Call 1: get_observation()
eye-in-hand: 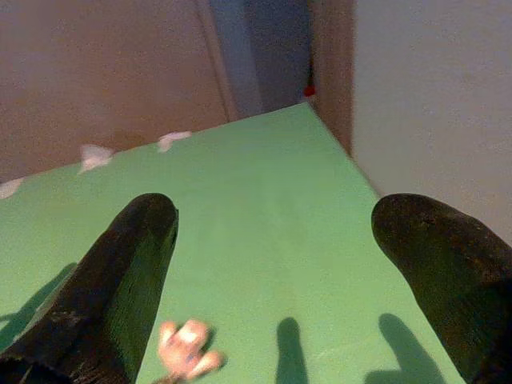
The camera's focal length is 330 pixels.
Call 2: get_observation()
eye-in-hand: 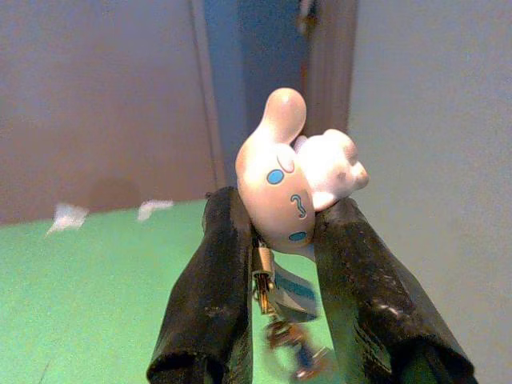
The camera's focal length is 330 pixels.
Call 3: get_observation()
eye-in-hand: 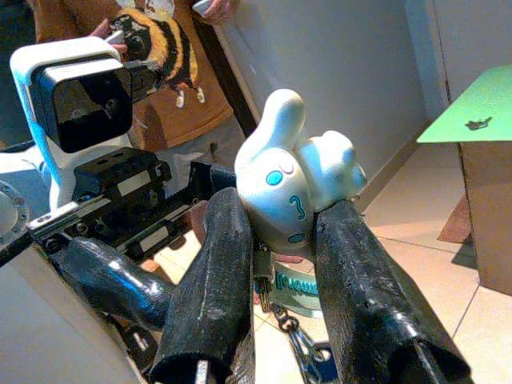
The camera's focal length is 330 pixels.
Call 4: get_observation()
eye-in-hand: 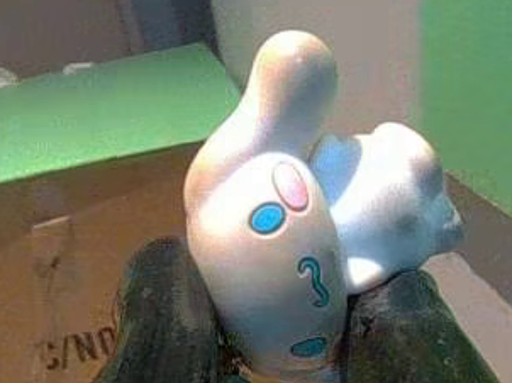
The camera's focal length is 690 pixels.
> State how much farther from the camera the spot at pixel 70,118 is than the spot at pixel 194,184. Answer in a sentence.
The spot at pixel 70,118 sits 787 millimetres further back.
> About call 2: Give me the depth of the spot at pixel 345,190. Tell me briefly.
Estimated at 85 millimetres.
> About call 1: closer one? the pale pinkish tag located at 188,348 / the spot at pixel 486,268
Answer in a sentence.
It's the spot at pixel 486,268.
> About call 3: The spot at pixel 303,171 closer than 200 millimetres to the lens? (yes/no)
yes
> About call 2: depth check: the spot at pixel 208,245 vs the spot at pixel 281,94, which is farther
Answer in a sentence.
It's the spot at pixel 281,94.
